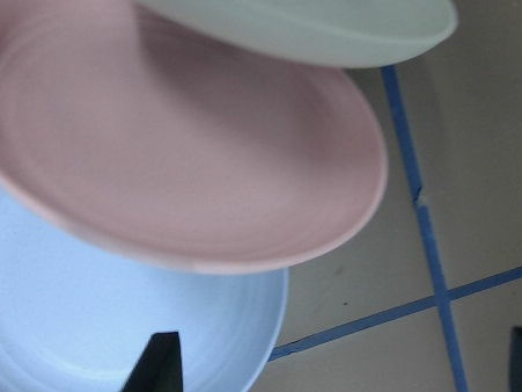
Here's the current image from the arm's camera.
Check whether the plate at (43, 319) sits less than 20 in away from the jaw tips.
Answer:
yes
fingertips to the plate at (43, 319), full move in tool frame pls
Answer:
left 6.3 in; down 2.1 in; forward 5.6 in
